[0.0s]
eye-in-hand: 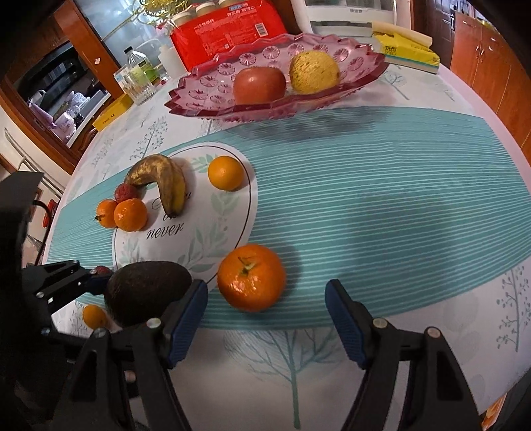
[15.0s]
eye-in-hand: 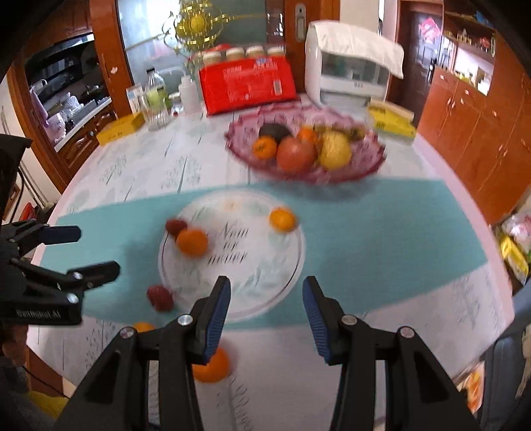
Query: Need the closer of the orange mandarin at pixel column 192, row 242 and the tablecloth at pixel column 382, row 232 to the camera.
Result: orange mandarin
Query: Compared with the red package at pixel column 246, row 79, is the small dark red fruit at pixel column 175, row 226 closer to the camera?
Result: Yes.
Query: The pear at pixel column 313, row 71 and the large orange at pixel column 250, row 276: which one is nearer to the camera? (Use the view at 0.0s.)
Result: large orange
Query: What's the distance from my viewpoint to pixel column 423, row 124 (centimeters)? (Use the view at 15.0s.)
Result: 148.8
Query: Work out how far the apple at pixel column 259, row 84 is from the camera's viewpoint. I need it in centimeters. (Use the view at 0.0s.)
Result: 18.6
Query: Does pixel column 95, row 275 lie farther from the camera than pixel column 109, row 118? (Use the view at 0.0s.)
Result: No.
